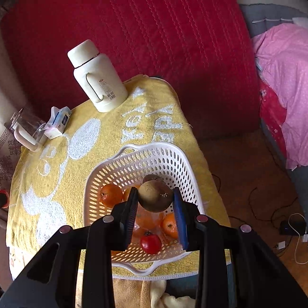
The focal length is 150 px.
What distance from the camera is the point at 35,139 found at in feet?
1.615

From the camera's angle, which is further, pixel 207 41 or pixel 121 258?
pixel 207 41

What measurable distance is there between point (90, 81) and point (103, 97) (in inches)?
2.69

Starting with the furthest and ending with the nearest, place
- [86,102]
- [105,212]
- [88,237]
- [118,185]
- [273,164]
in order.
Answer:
[273,164]
[86,102]
[118,185]
[105,212]
[88,237]

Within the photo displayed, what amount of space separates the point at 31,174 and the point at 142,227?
54.5cm

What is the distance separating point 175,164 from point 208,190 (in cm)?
7.5

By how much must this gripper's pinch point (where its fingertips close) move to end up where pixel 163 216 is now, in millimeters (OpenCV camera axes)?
(13, 53, 69)

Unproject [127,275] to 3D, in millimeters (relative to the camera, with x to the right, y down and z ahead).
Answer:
(-43, 200, 174)

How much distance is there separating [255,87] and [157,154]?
105.2 cm

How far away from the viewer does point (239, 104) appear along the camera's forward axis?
89.3 cm

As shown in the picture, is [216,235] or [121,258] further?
[121,258]

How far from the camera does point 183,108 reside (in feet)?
3.119

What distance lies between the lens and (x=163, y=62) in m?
0.769

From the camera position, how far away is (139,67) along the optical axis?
794 mm

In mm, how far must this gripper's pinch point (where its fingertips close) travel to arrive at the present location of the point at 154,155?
108

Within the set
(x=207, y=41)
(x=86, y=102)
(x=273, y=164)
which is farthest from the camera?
(x=273, y=164)

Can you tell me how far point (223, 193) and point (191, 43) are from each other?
97.0 cm

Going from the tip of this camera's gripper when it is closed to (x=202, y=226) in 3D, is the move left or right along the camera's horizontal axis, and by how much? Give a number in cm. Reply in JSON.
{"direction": "right", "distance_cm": 2.7}

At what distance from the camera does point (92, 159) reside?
353 millimetres

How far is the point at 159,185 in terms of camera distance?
116 millimetres

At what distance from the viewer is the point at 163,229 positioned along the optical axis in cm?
18.4

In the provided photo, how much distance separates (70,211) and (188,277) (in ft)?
0.937

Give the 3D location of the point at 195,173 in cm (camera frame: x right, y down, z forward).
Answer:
(7.5, 3.5, 25.6)

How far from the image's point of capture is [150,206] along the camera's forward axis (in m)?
0.110

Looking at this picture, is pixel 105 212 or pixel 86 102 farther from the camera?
pixel 86 102

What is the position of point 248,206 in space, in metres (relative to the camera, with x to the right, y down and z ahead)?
(0.601, 0.328, 0.739)

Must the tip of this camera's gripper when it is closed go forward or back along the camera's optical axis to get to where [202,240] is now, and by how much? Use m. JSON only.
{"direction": "back", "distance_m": 0.062}
